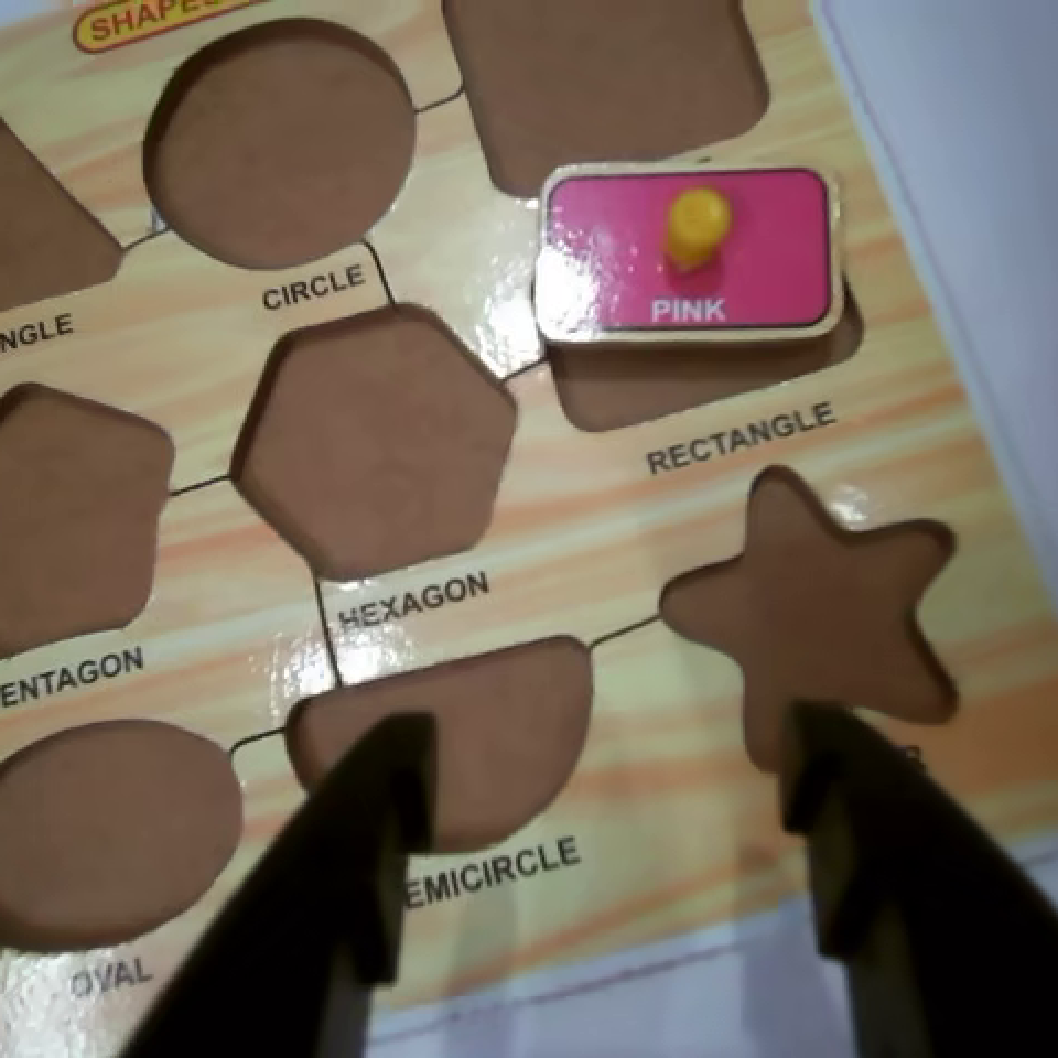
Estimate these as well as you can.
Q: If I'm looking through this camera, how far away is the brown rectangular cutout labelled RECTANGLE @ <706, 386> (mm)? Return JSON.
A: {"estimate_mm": 438}
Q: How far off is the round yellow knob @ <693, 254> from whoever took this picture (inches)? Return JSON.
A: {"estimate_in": 17}
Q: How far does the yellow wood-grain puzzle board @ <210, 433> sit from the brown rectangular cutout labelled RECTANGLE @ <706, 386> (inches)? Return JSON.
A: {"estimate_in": 5}
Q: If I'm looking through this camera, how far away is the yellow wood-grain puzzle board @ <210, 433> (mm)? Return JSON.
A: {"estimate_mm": 458}
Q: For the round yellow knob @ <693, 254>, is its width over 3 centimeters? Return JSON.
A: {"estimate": false}
